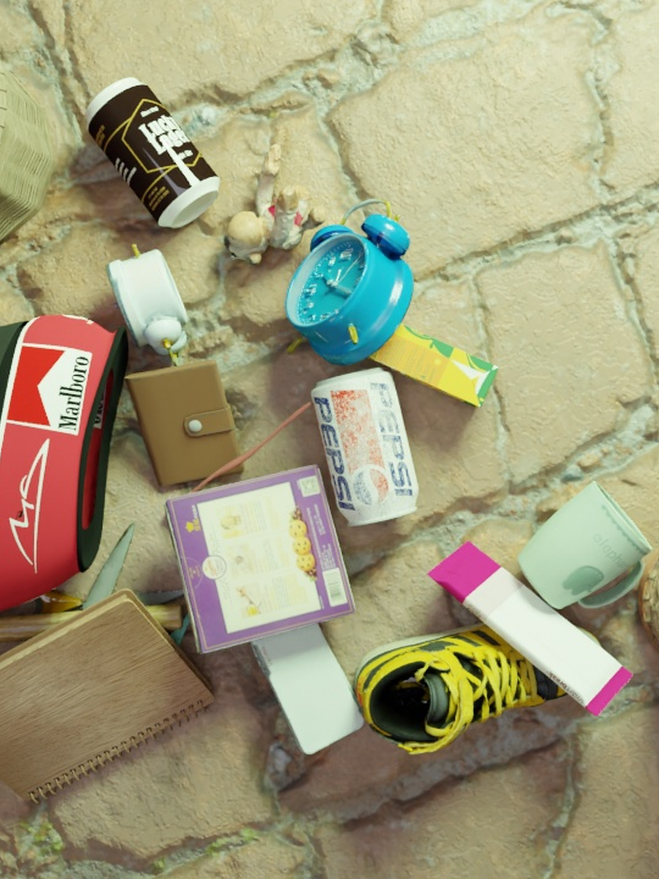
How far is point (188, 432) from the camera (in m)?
1.046
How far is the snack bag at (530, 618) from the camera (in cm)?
102.4
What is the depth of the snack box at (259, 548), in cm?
103.0
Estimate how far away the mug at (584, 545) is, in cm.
104.3
